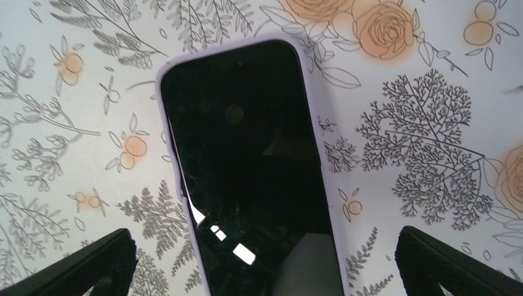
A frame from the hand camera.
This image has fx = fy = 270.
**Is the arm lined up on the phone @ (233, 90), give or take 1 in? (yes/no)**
no

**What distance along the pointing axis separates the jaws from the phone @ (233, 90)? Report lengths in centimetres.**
5.6 cm

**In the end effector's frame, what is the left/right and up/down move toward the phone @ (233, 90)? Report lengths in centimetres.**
1.8 cm left and 4.3 cm up

